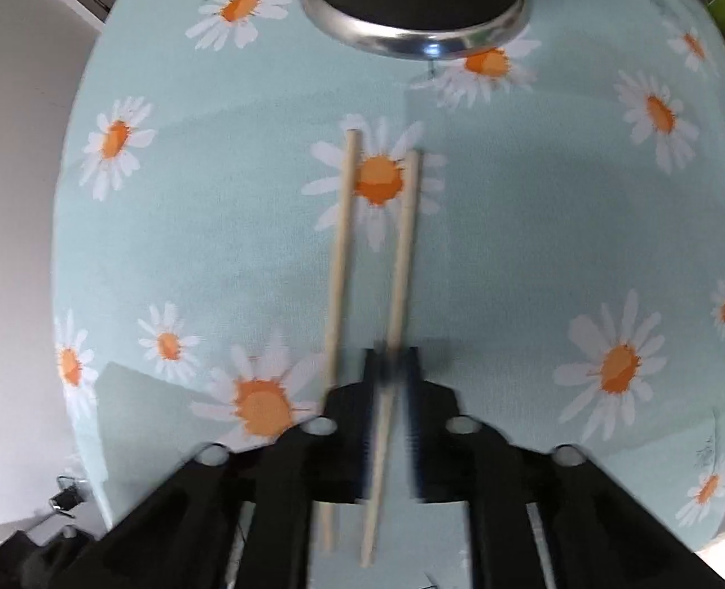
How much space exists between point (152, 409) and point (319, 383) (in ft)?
0.296

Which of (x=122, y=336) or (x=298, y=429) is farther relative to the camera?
(x=122, y=336)

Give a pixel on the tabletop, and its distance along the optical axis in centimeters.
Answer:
(533, 250), 12.3 centimeters

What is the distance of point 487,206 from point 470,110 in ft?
0.137

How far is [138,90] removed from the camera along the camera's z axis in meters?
0.135

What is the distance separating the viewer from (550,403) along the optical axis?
0.125 meters

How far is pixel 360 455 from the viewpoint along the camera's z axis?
7.4 cm

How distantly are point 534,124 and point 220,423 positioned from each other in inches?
7.38

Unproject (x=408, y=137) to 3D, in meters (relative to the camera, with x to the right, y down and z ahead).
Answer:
(0.018, -0.061, 0.125)

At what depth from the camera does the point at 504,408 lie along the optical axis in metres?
0.127

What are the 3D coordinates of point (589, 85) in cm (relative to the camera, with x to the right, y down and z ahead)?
(10.6, -9.8, 11.5)

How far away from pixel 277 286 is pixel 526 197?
10.4 centimetres

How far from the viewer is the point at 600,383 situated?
0.401ft

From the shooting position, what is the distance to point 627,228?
0.386 ft

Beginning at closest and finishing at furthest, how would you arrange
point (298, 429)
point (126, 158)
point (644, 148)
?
1. point (298, 429)
2. point (644, 148)
3. point (126, 158)

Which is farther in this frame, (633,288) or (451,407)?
(633,288)

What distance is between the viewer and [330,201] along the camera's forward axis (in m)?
0.129

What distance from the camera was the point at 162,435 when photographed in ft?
0.465
